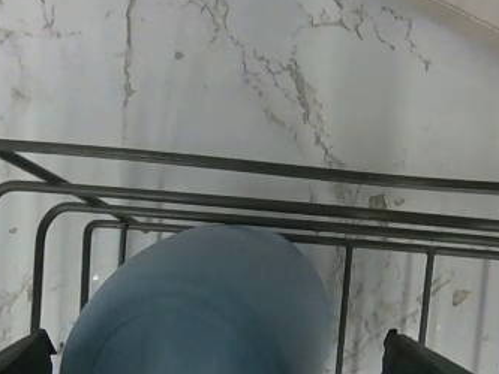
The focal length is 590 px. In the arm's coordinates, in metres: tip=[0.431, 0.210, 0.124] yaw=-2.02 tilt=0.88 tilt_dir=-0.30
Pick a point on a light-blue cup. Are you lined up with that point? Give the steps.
Light-blue cup: pixel (192, 358)
Where the gripper would land if it went straight down: (214, 350)
Gap right in the image: about 0.000 m
Gap up in the image: about 0.001 m
Image right, in the arm's axes = (cos(yaw), sin(yaw)) = (cos(-2.02), sin(-2.02)) = (-0.434, -0.901)
Image up, in the arm's axes = (-sin(yaw), cos(yaw)) = (0.901, -0.434)
Move = gap right * image right + gap up * image up = 0.000 * (-0.434, -0.901) + 0.001 * (0.901, -0.434) = (0.001, 0.000) m
Goal = tip + move = (0.431, 0.210) + (0.001, 0.000) = (0.432, 0.210) m
Length of the move = sqrt(0.001^2 + 0.000^2) = 0.001 m
Lined up (within 0.02 m)? 0.001 < 0.02, so yes
